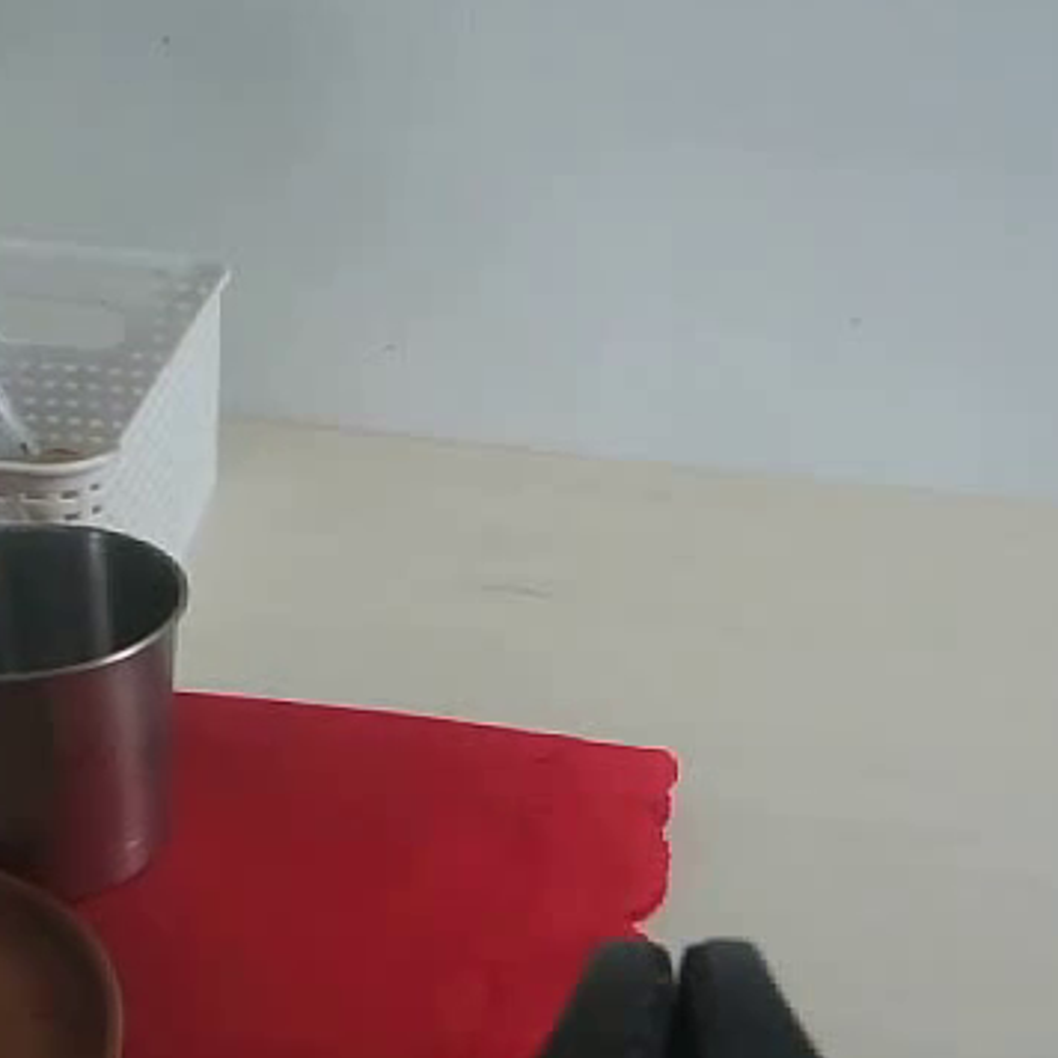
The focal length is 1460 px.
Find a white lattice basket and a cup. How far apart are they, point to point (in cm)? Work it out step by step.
White lattice basket: pixel (99, 340), depth ≈ 61.9 cm
Cup: pixel (22, 637), depth ≈ 41.3 cm
Difference in the image plane ≈ 13.8 cm
Depth difference = 61.9 − 41.3 = 20.6 cm
Total distance = √(difference in the image plane² + depth difference²) = √(13.8² + 20.6²) = 24.8 cm
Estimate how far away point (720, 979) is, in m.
0.107
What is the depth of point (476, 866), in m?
0.417
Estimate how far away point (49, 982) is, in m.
0.355
